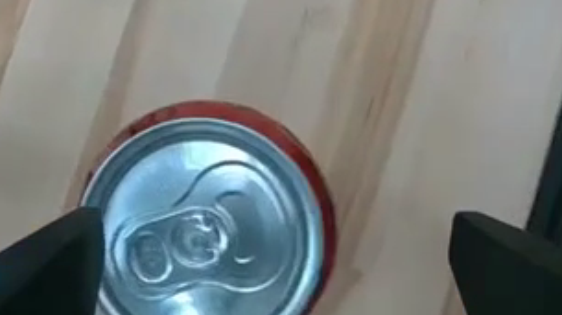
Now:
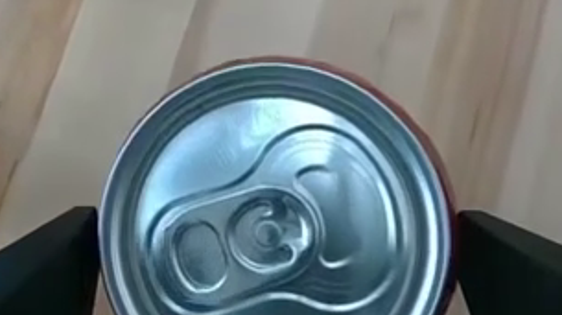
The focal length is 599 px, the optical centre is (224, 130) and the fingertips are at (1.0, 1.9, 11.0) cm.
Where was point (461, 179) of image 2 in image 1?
[353, 157]
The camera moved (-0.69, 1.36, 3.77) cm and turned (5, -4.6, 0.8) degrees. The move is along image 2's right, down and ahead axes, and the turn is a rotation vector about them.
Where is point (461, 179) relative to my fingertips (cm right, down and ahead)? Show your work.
Match in image 1: (353, 157)
Lens distortion: small
With the camera's turn undone = (353, 157) rotated by (-5, 4.6, -0.8) degrees = (406, 209)
Disparity in x = 406 - 461 = -55 px
Pixels from centre = 406 - 224 = 182 px
Depth = (focal length * move right - pixels from centre * move ahead) / disparity = (599 * (-0.69) - 182 * 3.77) / (-55) = (-413.31 - 686.14) / (-55) = -1099.45 / (-55) = 20.0 cm
Right of the camera = (x - centre x) * depth / focal length = (461 - 224) * 20.0 / 599 = 7.9 cm
Down from the camera = (y - centre y) * depth / focal length = (179 - 130) * 20.0 / 599 = 1.6 cm
From the fingertips = (right, down, depth) - fingertips = (7.9, 1.6, 20.0) - (1.0, 1.9, 11.0) = (6.9, -0.3, 9.0) cm
Between the fingers? no
